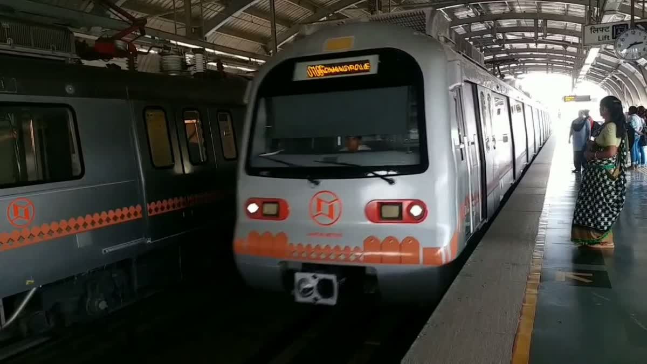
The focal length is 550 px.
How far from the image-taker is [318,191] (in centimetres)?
463

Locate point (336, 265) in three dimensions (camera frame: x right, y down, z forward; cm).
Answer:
(11, 71, 469)

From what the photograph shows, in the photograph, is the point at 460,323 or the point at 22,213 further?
the point at 22,213

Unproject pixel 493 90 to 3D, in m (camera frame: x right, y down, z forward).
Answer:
(2.32, -1.26, 7.54)

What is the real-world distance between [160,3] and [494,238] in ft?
45.0

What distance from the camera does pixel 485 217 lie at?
649cm

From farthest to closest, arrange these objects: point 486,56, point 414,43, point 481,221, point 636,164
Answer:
point 486,56
point 636,164
point 481,221
point 414,43

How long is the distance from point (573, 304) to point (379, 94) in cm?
242

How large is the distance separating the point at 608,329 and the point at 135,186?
4736mm

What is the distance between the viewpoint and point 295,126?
4.93 meters

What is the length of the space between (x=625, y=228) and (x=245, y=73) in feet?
41.9

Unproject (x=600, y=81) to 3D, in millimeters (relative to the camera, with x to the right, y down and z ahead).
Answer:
(21396, -7777, 42406)

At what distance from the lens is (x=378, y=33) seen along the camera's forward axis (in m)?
4.80

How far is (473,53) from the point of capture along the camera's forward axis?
697 cm

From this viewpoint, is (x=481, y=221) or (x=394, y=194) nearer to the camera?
(x=394, y=194)

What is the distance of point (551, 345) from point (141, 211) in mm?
4337

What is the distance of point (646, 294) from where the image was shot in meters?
4.89

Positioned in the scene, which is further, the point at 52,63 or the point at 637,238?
the point at 637,238

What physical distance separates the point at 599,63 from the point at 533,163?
64.0 ft

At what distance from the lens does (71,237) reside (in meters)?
5.21

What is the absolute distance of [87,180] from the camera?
5.40 metres

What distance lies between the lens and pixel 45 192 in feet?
16.2

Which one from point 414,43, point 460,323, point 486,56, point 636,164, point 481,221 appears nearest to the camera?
point 460,323
